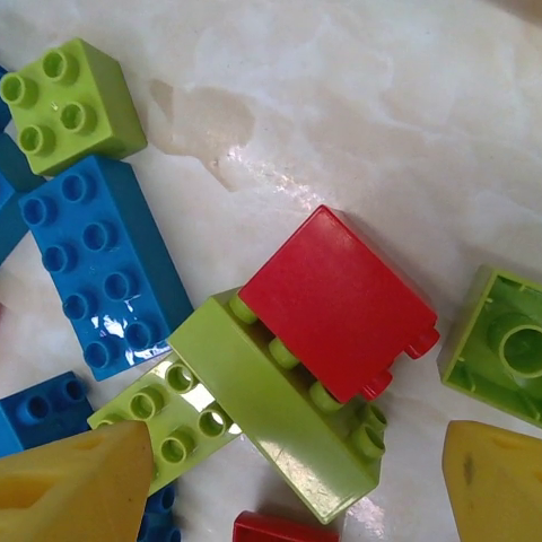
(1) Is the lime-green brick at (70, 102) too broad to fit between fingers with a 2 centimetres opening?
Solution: yes
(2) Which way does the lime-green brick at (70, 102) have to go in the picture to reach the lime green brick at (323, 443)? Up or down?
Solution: down
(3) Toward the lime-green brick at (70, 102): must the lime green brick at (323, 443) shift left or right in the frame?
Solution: left
